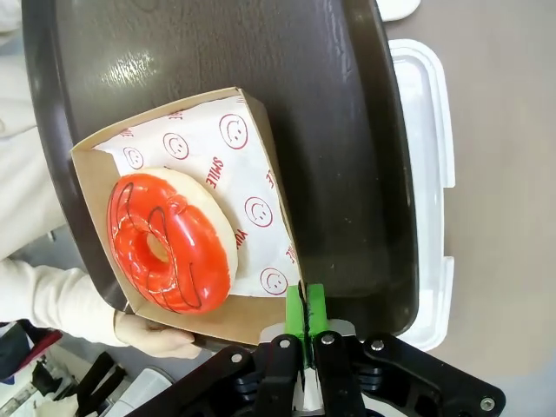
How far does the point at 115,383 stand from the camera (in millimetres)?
2973

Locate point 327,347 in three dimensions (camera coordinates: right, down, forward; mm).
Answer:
(17, 45, 97)

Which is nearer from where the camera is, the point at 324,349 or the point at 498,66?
the point at 324,349

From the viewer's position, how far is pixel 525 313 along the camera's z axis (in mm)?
383

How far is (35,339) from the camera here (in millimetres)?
2163

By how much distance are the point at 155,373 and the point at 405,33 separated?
3198 millimetres

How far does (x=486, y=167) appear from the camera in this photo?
337mm

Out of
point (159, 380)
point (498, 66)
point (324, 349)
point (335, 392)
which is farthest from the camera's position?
point (159, 380)

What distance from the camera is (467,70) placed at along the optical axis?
30.2cm

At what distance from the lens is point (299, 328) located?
11.5cm

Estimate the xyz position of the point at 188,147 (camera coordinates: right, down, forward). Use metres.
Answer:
(-0.048, -0.036, 0.166)

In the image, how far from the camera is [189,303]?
0.563 ft

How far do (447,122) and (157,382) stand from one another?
308.3 centimetres

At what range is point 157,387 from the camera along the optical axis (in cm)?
248.0

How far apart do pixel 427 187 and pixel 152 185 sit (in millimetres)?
334

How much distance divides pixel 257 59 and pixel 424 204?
305 mm

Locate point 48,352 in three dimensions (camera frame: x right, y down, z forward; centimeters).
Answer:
(-436.1, 266.3, 444.8)

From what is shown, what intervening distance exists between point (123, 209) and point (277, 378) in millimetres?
128

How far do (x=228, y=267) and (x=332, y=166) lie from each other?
0.082m

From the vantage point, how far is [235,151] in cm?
15.7

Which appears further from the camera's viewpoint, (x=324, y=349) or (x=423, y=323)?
(x=423, y=323)

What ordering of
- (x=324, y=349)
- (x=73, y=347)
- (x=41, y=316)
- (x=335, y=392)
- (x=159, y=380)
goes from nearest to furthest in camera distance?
(x=335, y=392)
(x=324, y=349)
(x=41, y=316)
(x=159, y=380)
(x=73, y=347)

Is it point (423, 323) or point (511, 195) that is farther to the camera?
point (423, 323)
